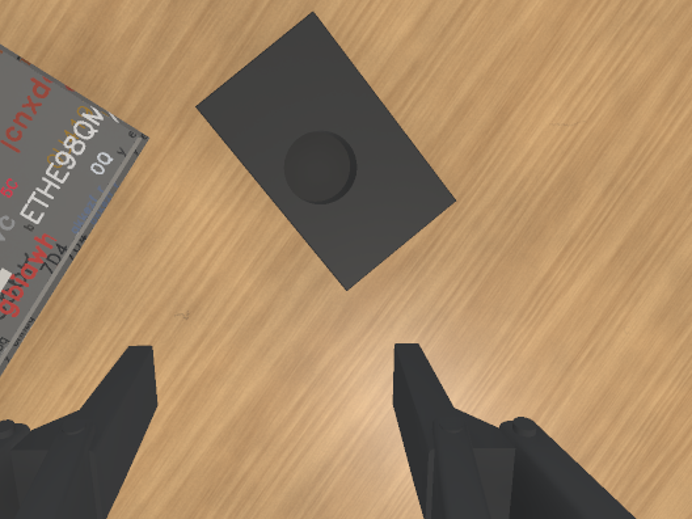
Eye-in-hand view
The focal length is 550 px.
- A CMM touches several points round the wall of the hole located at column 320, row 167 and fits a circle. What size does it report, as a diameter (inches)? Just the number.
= 1.0
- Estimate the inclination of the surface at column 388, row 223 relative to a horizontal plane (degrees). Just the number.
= 0
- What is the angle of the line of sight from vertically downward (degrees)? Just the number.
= 16
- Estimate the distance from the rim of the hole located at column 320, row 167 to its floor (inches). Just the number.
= 0.5
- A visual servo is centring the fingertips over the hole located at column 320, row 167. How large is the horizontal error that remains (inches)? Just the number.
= 2.4
